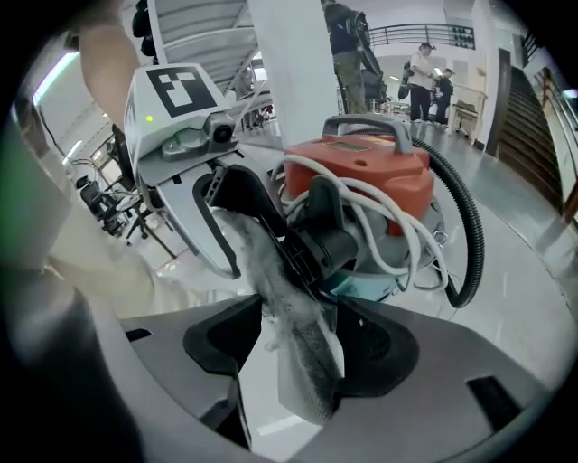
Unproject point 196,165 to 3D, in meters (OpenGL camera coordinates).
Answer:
(-0.086, 0.057, -0.096)

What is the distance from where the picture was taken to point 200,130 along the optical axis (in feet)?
0.292

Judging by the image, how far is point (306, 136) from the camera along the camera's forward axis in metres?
0.576

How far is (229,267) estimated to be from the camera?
10.0cm

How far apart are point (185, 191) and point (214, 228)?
0.040 meters

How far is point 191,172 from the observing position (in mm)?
94

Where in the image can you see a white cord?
(387, 226)

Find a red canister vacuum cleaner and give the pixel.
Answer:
[370, 180]

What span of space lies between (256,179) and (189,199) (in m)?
0.072

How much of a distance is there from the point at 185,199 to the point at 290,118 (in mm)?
643

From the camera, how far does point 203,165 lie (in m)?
0.102

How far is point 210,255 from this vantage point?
0.096 metres

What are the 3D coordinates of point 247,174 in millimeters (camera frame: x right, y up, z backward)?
(-52, 62, -139)

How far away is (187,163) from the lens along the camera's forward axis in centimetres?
9.1

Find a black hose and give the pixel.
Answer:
[475, 237]

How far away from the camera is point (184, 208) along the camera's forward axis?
0.297 ft
